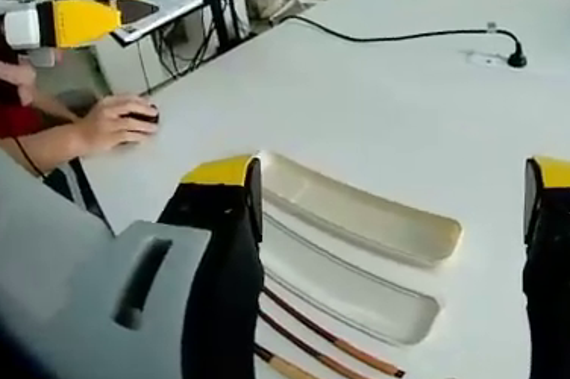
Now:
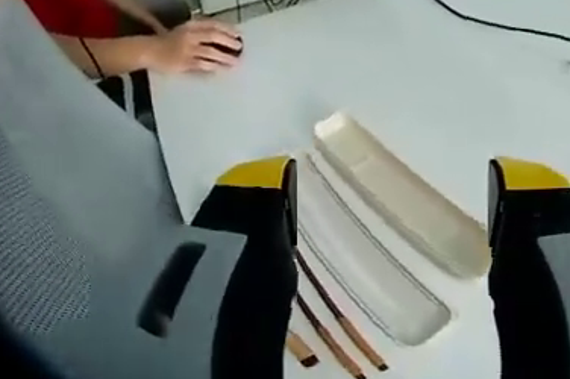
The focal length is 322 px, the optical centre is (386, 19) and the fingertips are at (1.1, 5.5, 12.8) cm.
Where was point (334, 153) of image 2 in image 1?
[270, 190]
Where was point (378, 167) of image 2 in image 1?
[316, 191]
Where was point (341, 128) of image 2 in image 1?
[269, 165]
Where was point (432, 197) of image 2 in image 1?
[376, 203]
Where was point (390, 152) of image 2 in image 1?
[322, 174]
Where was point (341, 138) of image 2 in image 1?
[272, 175]
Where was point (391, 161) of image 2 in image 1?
[327, 182]
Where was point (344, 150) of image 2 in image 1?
[279, 185]
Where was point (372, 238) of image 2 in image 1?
[332, 257]
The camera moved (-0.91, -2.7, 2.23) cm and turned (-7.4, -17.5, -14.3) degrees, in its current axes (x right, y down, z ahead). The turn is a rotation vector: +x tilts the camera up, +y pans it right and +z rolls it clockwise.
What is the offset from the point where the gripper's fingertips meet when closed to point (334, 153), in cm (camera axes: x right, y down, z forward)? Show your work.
In image 1: (270, 190)
Lens distortion: too large to triangulate
Depth ≈ 32.9 cm
Right of the camera ≈ -5.8 cm
Down from the camera ≈ 14.8 cm
From the fingertips = (right, down, depth) - fingertips = (-5.8, 14.8, 32.9) - (1.1, 5.5, 12.8) = (-6.9, 9.3, 20.1) cm
Between the fingers? no
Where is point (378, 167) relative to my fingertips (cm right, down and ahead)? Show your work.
In image 1: (316, 191)
Lens distortion: too large to triangulate
Depth ≈ 32.1 cm
Right of the camera ≈ -0.9 cm
Down from the camera ≈ 16.0 cm
From the fingertips = (right, down, depth) - fingertips = (-0.9, 16.0, 32.1) - (1.1, 5.5, 12.8) = (-2.0, 10.5, 19.3) cm
Between the fingers? no
